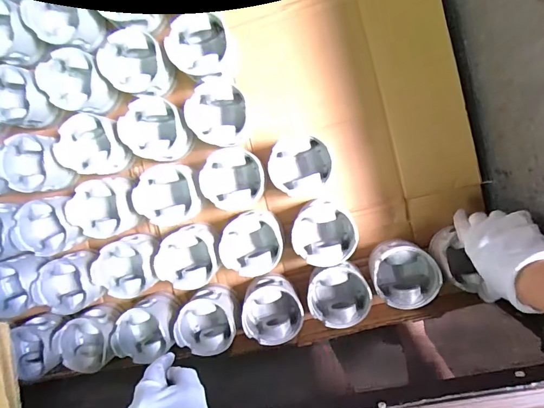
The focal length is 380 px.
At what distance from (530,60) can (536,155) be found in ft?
0.360

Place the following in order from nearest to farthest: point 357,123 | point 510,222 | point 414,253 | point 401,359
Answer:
point 510,222 < point 414,253 < point 357,123 < point 401,359

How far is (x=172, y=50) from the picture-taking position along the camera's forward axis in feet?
1.846

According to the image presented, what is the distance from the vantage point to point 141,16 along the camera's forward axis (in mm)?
584

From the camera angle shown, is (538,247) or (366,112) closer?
(538,247)

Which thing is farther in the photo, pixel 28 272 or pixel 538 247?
pixel 28 272

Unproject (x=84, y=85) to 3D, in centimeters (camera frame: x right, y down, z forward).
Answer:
(-30.9, -19.6, 62.5)

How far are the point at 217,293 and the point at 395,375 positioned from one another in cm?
49.1

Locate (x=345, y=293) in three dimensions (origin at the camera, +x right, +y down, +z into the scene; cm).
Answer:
(12.0, 14.6, 61.4)

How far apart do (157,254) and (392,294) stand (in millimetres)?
365

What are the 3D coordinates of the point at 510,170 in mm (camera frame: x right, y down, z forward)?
(326, -46, 517)

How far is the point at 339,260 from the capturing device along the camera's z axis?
1.841 ft

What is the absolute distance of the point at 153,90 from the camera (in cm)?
58.7

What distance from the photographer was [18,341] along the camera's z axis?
25.64 inches

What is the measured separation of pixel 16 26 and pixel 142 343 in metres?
0.548

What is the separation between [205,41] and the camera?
0.602m

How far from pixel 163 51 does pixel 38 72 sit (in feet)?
0.674

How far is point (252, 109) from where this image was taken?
630mm

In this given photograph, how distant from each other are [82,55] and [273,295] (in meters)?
0.479

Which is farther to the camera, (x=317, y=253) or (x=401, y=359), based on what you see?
(x=401, y=359)

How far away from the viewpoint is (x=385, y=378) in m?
0.831

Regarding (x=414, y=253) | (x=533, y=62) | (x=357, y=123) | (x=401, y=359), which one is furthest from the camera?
(x=401, y=359)

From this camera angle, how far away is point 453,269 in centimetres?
56.6
